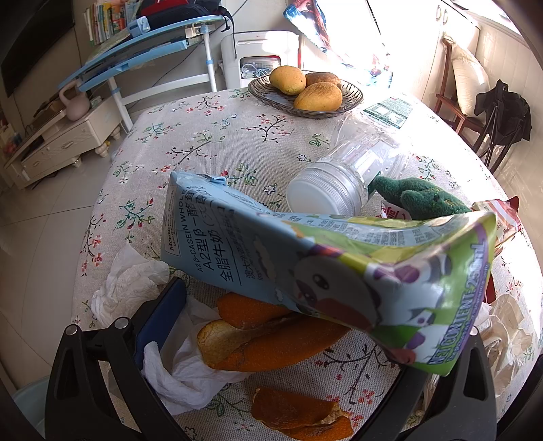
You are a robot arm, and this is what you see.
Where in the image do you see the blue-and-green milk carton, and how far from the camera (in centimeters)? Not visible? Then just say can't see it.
<305, 251>, 4.6 cm
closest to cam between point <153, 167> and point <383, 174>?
point <383, 174>
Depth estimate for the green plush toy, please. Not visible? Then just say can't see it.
roughly 8.0 cm
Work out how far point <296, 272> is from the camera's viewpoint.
roughly 5.1 cm
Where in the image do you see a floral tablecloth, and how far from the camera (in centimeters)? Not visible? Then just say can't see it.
<221, 136>, 19.4 cm
